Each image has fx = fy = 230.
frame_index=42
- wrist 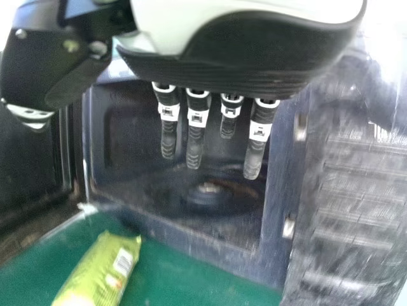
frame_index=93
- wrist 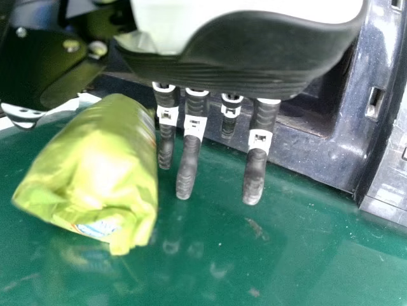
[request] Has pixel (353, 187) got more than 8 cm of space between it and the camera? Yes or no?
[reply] yes
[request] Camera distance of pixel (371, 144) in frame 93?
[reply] Roughly 16.2 cm from the viewpoint.
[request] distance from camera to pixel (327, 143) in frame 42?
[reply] Maybe 17.2 cm.
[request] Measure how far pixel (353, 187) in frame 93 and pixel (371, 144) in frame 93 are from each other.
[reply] That's roughly 4.0 cm.
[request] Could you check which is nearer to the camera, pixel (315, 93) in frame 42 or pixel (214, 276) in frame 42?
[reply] The closer one is pixel (315, 93) in frame 42.
